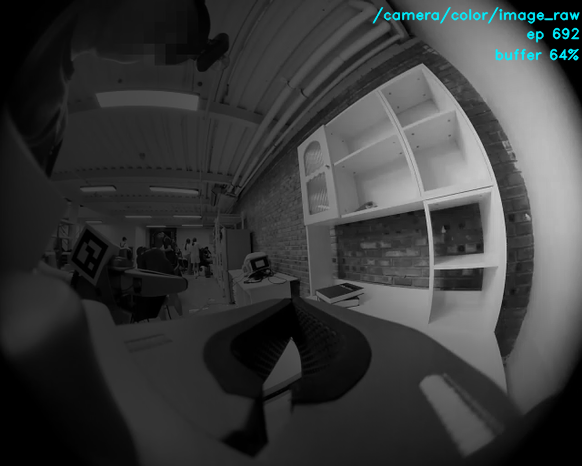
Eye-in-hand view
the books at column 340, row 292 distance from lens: 0.72 m
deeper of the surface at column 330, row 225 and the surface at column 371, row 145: the surface at column 330, row 225
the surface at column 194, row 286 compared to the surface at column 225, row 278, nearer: the surface at column 225, row 278
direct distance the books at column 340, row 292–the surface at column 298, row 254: 0.84 m
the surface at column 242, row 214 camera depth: 3.26 m
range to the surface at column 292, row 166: 1.60 m
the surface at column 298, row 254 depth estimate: 1.53 m
